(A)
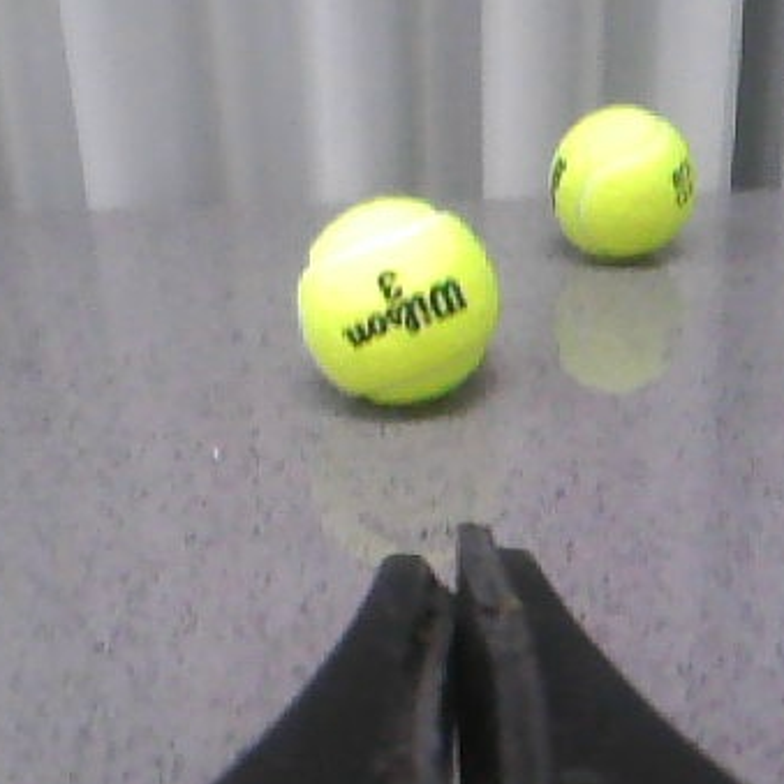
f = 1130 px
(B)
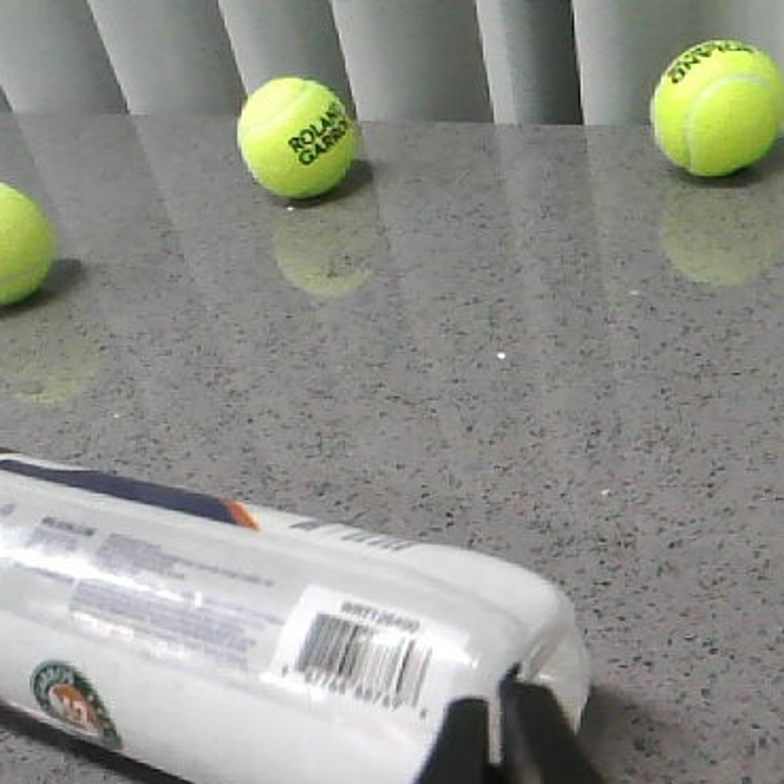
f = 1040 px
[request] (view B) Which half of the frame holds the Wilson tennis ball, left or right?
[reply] Right
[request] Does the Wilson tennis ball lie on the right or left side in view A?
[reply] Right
